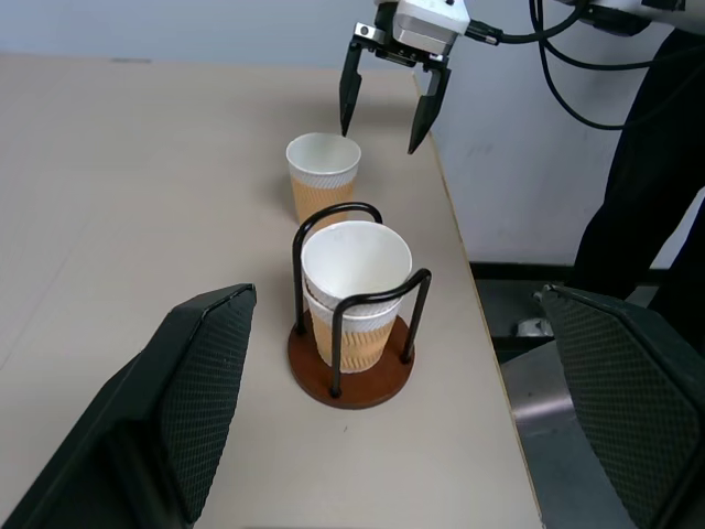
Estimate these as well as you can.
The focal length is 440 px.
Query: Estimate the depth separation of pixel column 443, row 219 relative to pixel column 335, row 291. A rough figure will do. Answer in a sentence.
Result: With pixel column 335, row 291 set to zero depth, pixel column 443, row 219 sits at 173 millimeters.
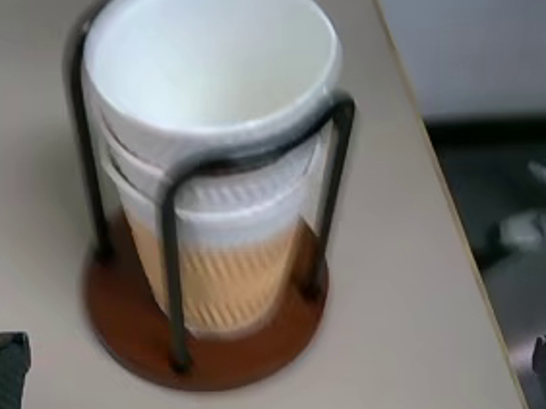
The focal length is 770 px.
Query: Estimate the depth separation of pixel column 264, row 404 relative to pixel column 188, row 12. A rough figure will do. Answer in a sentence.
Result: With pixel column 188, row 12 set to zero depth, pixel column 264, row 404 sits at 39 millimeters.
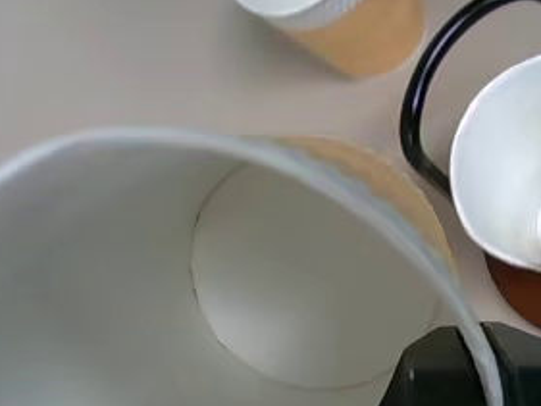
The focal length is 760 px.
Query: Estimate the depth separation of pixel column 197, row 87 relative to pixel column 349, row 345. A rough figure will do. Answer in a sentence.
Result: With pixel column 349, row 345 set to zero depth, pixel column 197, row 87 sits at 290 millimeters.
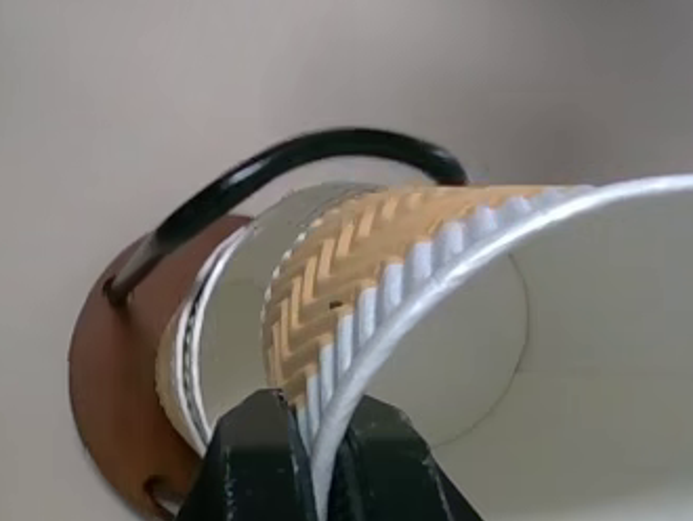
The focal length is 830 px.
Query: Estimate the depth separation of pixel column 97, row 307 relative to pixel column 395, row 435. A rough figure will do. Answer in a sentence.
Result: With pixel column 395, row 435 set to zero depth, pixel column 97, row 307 sits at 188 millimeters.
